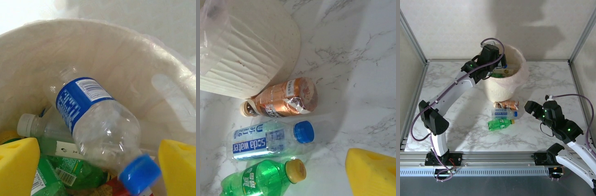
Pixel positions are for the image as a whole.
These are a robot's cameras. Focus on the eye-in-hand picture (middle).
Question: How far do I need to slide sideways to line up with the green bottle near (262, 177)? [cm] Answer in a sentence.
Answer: In the left-right direction, the green bottle near (262, 177) is displaced from the claw by 1.5 cm to the left.

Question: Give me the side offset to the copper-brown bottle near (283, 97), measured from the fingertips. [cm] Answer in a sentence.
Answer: Compared with the fingertips, the copper-brown bottle near (283, 97) sits off to the side by 1.6 cm to the right.

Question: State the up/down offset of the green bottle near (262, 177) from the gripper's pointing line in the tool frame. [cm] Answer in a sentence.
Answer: In tool coordinates, the vertical delta from the gripper's pointing axis to the green bottle near (262, 177) is 16.2 cm down.

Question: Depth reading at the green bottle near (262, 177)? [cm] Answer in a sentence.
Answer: The distance from the camera to the green bottle near (262, 177) is 26.7 cm.

